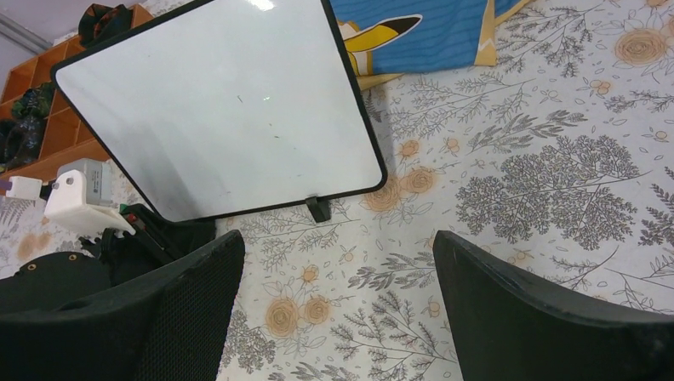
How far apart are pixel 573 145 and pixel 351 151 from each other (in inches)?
8.12

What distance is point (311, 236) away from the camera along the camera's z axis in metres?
0.410

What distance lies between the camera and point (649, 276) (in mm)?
282

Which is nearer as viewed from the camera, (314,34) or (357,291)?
(314,34)

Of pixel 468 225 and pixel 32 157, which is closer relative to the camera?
pixel 468 225

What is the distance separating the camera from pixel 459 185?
1.195ft

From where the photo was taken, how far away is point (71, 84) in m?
0.365

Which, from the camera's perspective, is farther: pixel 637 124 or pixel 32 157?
pixel 32 157

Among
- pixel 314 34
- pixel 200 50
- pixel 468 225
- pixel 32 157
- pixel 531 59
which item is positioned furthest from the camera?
pixel 32 157

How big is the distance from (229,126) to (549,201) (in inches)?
12.09

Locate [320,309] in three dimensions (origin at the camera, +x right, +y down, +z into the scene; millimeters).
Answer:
(-17, 123, 378)

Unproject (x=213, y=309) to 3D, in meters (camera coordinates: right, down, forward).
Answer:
(-0.038, 0.037, 0.114)

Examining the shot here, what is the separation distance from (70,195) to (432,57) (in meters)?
0.373

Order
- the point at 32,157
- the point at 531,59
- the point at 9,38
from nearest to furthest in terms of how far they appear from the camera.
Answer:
the point at 531,59 < the point at 32,157 < the point at 9,38

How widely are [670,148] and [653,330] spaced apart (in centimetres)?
35.9

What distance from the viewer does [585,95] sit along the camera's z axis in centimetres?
34.6

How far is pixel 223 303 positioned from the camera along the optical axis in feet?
0.405

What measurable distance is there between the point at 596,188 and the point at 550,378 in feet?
1.029

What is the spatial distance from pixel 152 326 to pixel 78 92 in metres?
0.385

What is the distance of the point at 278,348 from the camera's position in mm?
382

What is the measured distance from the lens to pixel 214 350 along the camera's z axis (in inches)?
4.56

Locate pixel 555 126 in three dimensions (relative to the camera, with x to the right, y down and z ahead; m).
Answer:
(0.209, -0.061, 0.347)

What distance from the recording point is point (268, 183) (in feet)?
1.302
